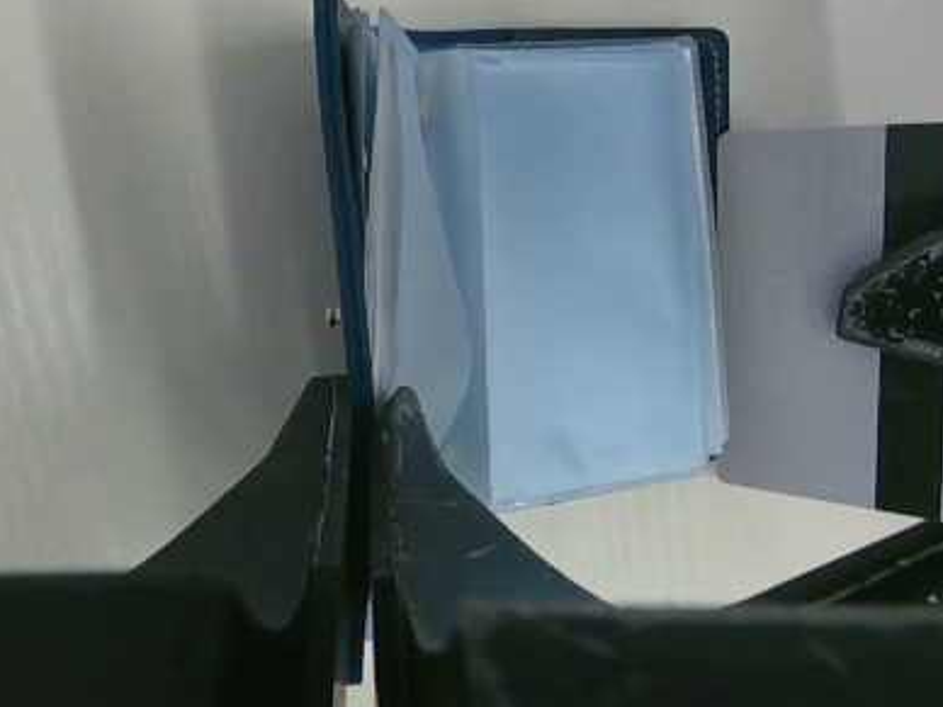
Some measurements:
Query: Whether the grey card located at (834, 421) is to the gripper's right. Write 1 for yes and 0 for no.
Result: 1
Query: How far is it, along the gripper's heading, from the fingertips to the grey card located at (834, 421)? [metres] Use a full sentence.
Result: The remaining forward travel before the fingers are even with the grey card located at (834, 421) is 0.033 metres.
